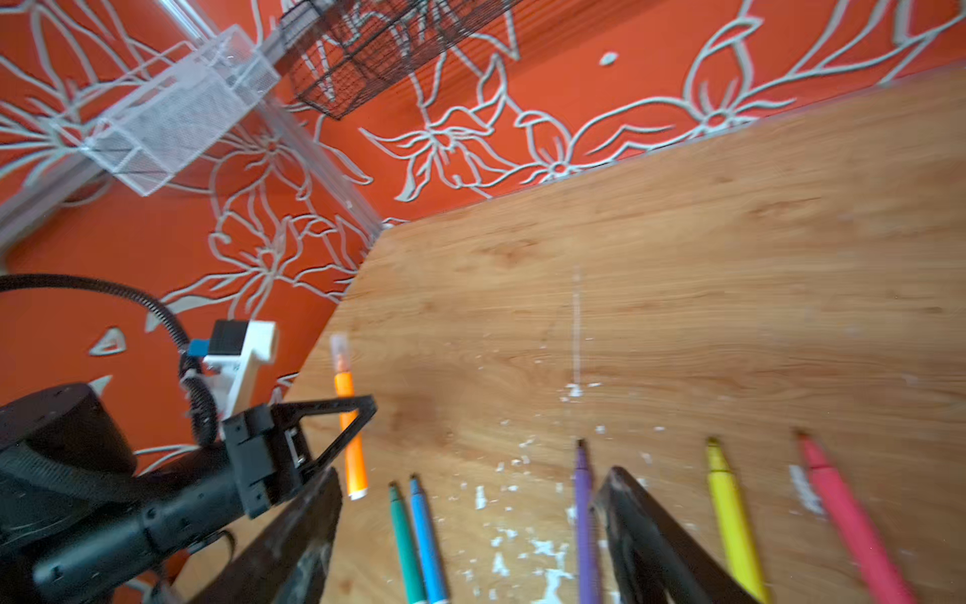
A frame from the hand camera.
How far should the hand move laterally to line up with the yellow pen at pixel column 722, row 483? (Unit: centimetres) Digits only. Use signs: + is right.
18.3
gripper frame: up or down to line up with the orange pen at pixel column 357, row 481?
down
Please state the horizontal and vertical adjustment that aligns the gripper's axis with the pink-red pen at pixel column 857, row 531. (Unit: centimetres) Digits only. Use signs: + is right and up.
(23.0, -12.1)
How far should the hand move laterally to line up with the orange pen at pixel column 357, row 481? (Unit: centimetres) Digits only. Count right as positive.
-10.1
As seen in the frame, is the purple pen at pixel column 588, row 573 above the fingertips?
no
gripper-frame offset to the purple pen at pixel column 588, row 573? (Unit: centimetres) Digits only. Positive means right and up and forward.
(9.0, -20.2, 7.4)
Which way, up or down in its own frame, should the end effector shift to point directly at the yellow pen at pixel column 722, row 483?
down
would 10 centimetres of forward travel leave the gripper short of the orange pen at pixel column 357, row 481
yes
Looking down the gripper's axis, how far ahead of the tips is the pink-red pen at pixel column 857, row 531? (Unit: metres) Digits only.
0.055
